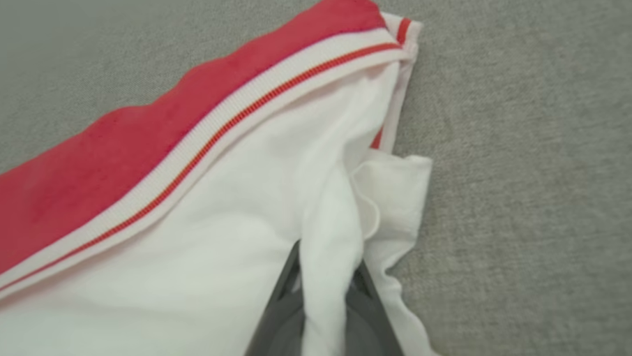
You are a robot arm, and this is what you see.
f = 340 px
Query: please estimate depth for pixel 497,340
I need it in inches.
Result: roughly 2.9 inches
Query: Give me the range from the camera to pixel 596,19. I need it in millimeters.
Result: roughly 118 millimeters
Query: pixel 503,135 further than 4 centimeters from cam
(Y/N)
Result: Y
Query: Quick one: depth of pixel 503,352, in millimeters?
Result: roughly 71 millimeters
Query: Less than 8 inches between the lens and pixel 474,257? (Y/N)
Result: Y
